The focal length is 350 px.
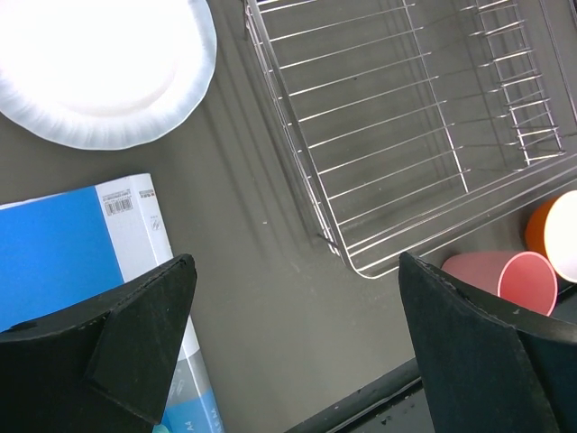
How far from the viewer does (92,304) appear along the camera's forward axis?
92 millimetres

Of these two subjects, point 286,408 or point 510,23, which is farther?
point 510,23

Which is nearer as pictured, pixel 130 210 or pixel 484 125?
pixel 130 210

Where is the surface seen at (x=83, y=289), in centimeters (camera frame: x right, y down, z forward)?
(-20.0, 6.9, 33.4)

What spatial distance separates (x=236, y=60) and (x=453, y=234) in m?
0.341

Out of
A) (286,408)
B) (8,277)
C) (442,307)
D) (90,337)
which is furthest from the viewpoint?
(286,408)

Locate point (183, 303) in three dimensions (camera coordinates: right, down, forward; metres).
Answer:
(-0.042, 0.033, 0.136)

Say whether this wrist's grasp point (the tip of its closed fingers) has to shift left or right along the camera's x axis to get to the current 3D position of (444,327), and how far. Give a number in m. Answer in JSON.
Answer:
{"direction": "right", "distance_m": 0.043}

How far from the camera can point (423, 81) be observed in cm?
44.6

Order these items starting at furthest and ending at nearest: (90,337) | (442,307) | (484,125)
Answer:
1. (484,125)
2. (442,307)
3. (90,337)

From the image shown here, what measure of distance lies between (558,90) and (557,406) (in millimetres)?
605

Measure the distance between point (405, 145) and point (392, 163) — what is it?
0.030 meters

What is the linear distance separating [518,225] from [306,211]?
31.0 cm

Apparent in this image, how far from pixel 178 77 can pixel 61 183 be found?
0.501ft

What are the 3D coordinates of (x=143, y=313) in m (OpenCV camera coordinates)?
(-0.043, 0.028, 0.100)

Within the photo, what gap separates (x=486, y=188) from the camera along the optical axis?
47.1cm

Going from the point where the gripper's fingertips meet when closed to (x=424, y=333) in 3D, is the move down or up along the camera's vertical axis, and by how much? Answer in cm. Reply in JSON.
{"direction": "down", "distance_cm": 2.0}

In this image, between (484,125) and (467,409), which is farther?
(484,125)

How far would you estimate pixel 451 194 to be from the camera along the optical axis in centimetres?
45.6

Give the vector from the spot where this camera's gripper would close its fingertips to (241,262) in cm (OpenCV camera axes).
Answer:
(-5.7, 3.0, 23.3)

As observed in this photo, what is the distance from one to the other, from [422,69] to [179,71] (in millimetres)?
300

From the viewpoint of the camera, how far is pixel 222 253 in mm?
377

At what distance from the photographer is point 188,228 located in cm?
36.8

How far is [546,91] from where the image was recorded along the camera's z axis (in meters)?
0.502

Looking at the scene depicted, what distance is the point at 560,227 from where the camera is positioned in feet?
1.630

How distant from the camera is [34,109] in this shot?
30.1 centimetres

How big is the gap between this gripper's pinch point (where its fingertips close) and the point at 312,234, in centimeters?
25.7
